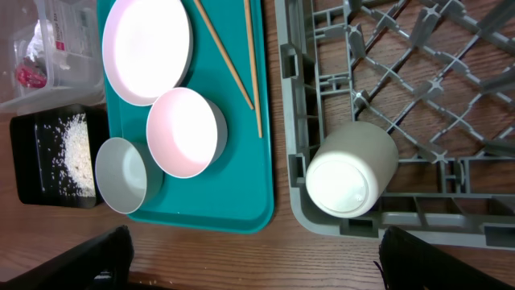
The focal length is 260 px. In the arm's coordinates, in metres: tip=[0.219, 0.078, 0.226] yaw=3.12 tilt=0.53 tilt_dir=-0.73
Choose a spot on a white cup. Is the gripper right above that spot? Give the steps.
White cup: pixel (352, 165)
Spot straight below the gripper: (319, 176)
Error right in the image ~ 0.025 m
Error up in the image ~ 0.011 m
Image right, in the arm's axes = (cos(yaw), sin(yaw)) = (cos(3.12), sin(3.12)) = (-1.000, 0.022)
Image up, in the arm's axes = (-sin(yaw), cos(yaw)) = (-0.022, -1.000)
Move = error right * image right + error up * image up = 0.025 * (-1.000, 0.022) + 0.011 * (-0.022, -1.000) = (-0.025, -0.010) m
New position = tip + move = (0.219, 0.078) + (-0.025, -0.010) = (0.194, 0.068) m
Length of the move = sqrt((-0.025)**2 + (-0.010)**2) = 0.027 m
Lined up (within 0.02 m)? 0.027 >= 0.02, so no
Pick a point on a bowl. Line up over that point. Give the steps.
Bowl: pixel (187, 126)
Spot straight below the gripper: (319, 176)
Error right in the image ~ -0.214 m
Error up in the image ~ 0.034 m
Image right, in the arm's axes = (cos(yaw), sin(yaw)) = (cos(3.12), sin(3.12)) = (-1.000, 0.022)
Image up, in the arm's axes = (-sin(yaw), cos(yaw)) = (-0.022, -1.000)
Move = error right * image right + error up * image up = -0.214 * (-1.000, 0.022) + 0.034 * (-0.022, -1.000) = (0.213, -0.039) m
New position = tip + move = (0.219, 0.078) + (0.213, -0.039) = (0.432, 0.039) m
Length of the move = sqrt(0.213**2 + (-0.039)**2) = 0.217 m
Already lined up (within 0.02 m)? 0.217 >= 0.02, so no
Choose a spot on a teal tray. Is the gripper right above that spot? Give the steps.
Teal tray: pixel (220, 200)
Spot straight below the gripper: (319, 176)
Error right in the image ~ -0.161 m
Error up in the image ~ -0.075 m
Image right, in the arm's axes = (cos(yaw), sin(yaw)) = (cos(3.12), sin(3.12)) = (-1.000, 0.022)
Image up, in the arm's axes = (-sin(yaw), cos(yaw)) = (-0.022, -1.000)
Move = error right * image right + error up * image up = -0.161 * (-1.000, 0.022) + (-0.075) * (-0.022, -1.000) = (0.163, 0.071) m
New position = tip + move = (0.219, 0.078) + (0.163, 0.071) = (0.382, 0.149) m
Length of the move = sqrt(0.163**2 + 0.071**2) = 0.178 m
Lined up (within 0.02 m)? 0.178 >= 0.02, so no
